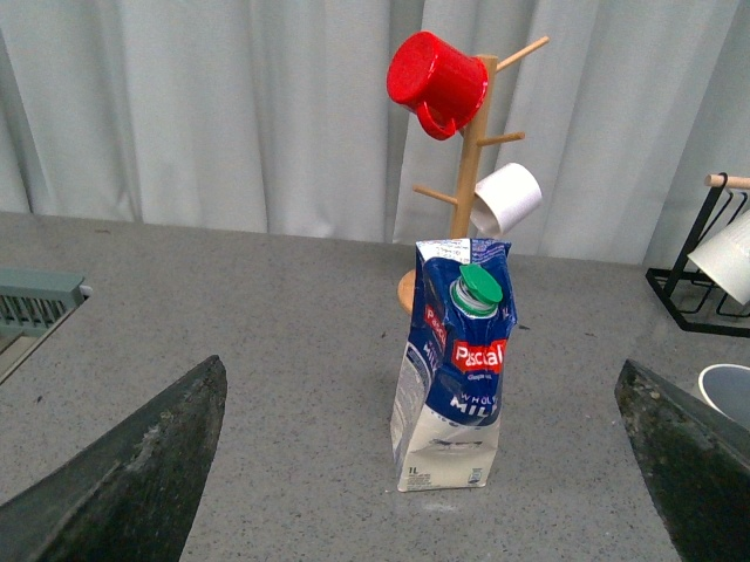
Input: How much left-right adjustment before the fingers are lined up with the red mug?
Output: right by 1.8in
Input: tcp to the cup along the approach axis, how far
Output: 8.1in
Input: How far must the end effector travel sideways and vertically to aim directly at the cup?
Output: right by 11.0in, down by 7.7in
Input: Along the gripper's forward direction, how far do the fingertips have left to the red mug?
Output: 14.3in
